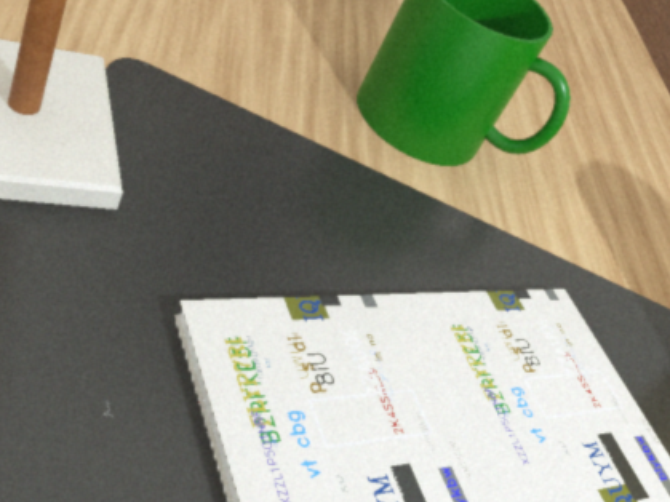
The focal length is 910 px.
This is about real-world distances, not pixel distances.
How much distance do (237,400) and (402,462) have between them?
7.5 cm

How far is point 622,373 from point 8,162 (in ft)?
1.11

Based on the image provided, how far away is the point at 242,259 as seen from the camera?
0.45 m

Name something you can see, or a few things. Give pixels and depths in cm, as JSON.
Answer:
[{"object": "mug", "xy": [459, 64], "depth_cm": 52.8}]

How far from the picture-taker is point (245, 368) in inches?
15.47

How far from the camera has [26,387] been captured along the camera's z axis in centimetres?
36.1

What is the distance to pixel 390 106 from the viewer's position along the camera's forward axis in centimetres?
56.3

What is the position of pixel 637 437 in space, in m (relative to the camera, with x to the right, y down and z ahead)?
(0.153, 0.094, 0.457)

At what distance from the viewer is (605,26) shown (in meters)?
0.86

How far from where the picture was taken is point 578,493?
41.6 centimetres

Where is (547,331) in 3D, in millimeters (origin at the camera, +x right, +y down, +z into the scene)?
(115, 44, 488)

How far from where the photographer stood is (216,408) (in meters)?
0.37

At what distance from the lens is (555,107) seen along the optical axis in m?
0.55
